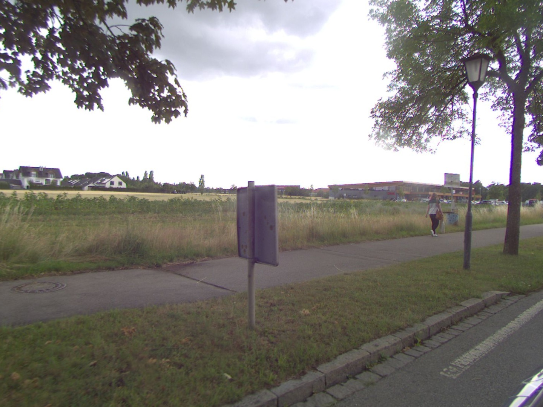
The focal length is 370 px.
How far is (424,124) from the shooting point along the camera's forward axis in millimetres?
12810

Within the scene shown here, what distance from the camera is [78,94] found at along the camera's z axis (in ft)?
13.6

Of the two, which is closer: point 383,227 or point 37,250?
point 37,250

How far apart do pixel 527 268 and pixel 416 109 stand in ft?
17.2

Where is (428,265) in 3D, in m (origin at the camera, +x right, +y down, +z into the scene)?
(3.23, 1.23, 8.23)

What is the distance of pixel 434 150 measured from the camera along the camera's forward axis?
44.2 ft

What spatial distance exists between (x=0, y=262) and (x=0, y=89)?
3792 millimetres

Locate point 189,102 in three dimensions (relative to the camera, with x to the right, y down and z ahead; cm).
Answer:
(-90, -106, 400)

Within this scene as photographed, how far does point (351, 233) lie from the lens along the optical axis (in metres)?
13.6

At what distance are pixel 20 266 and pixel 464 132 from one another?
1239 cm

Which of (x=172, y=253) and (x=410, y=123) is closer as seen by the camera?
(x=172, y=253)

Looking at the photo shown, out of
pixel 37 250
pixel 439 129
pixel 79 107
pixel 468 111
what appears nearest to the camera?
pixel 79 107

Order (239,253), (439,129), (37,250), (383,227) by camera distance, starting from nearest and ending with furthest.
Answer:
(37,250)
(239,253)
(439,129)
(383,227)

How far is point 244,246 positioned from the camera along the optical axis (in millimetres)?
9672

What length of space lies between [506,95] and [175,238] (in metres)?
10.1

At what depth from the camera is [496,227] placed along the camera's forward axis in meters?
20.9

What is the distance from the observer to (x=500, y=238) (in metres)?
14.9

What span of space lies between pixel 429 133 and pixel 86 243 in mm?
11103

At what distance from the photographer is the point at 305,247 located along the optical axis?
10.9m

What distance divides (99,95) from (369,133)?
932cm

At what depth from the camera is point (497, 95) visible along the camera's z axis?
1209cm

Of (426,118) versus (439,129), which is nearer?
(426,118)

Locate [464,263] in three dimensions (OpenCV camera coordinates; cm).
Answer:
(395, 119, 821)
